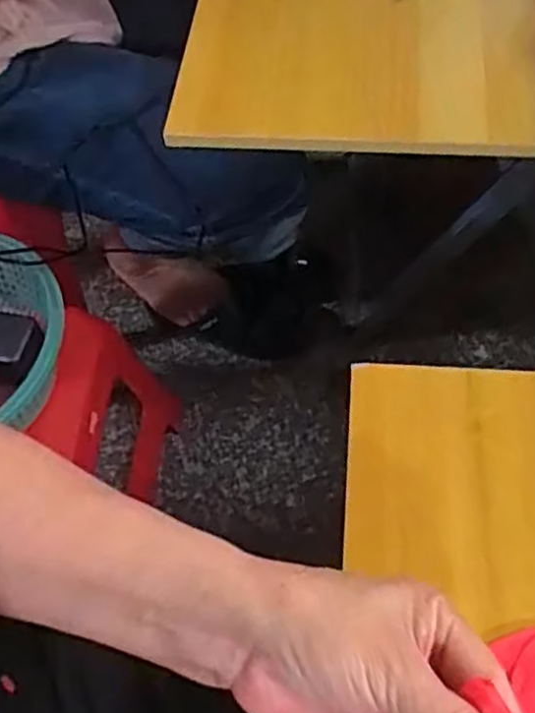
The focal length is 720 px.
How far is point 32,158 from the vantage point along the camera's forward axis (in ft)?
2.265

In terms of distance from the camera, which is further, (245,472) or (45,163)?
(245,472)

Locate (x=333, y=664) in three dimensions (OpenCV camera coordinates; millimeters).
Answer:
(25, 115, 281)

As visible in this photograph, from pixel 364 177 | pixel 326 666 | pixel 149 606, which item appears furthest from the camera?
pixel 364 177

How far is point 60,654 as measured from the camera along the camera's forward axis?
1.283ft

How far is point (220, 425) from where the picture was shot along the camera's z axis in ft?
3.203

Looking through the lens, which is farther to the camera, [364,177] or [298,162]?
[364,177]

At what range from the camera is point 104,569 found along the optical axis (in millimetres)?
314

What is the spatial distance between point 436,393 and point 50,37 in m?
0.529

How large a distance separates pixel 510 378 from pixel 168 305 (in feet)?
2.185

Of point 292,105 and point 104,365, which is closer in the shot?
point 292,105

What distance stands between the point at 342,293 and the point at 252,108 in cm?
52.5

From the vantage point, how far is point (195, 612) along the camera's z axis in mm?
303

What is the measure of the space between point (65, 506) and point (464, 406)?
0.761 feet

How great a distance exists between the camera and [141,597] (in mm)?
310

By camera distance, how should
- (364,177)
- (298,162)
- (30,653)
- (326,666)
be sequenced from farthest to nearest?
(364,177), (298,162), (30,653), (326,666)

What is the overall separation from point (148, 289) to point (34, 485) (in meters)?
0.716

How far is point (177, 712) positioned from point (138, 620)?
0.389 ft

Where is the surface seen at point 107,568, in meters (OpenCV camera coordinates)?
(-0.067, 0.089, 0.314)

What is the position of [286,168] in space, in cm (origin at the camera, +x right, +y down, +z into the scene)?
(1.7, -17.1, 63.8)

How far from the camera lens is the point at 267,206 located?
681 millimetres

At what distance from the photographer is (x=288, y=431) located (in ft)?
3.177

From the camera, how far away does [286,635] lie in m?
0.285
